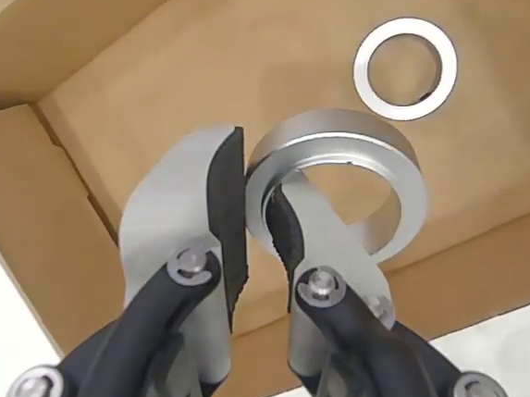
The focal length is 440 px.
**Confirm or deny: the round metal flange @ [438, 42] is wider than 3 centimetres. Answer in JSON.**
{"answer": true}

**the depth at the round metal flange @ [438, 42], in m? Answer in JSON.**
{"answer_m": 0.21}

